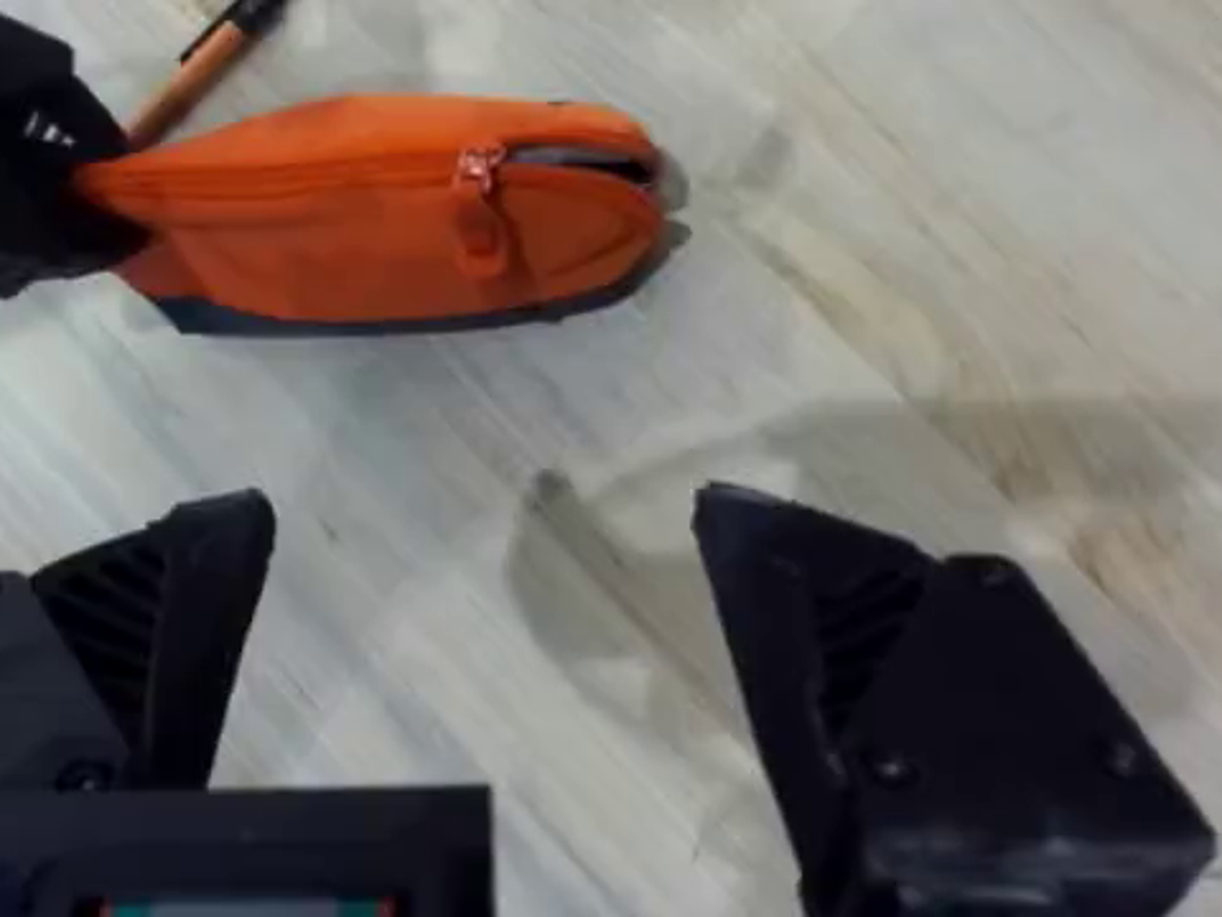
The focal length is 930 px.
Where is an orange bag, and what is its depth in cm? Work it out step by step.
Location: (428, 212)
Opposite edges: (129, 217), (658, 204)
Apparent span = sqrt((658 - 129)^2 + (217 - 204)^2) = 529 px
Physical span: about 19.1 cm
Distance = focal length * physical span / apparent span = 930 * 19.1 / 529 = 33.6 cm
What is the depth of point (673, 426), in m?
0.371
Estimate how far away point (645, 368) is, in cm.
37.4
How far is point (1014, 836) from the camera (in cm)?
9.8
